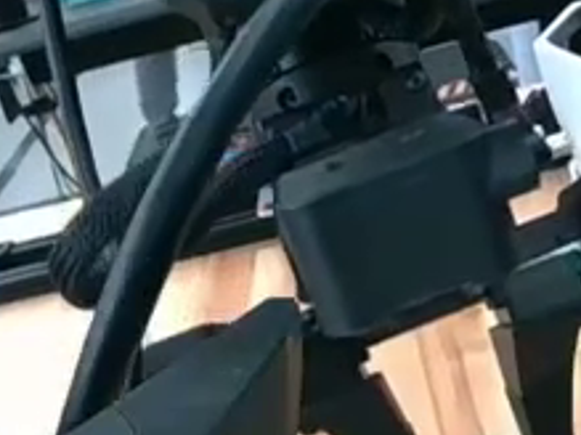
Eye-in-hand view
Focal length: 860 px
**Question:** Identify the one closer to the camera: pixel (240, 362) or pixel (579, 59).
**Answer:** Pixel (240, 362)

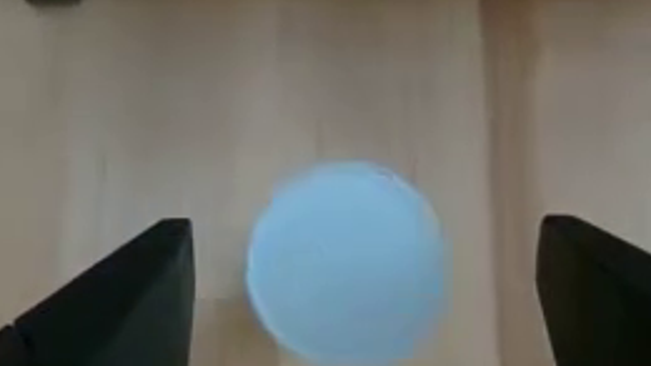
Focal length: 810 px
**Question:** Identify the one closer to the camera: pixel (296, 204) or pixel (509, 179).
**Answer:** Pixel (296, 204)

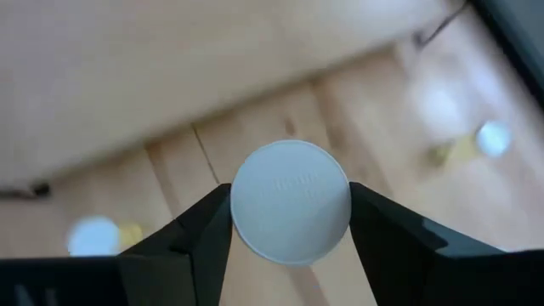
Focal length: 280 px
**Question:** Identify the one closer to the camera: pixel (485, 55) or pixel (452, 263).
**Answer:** Pixel (452, 263)

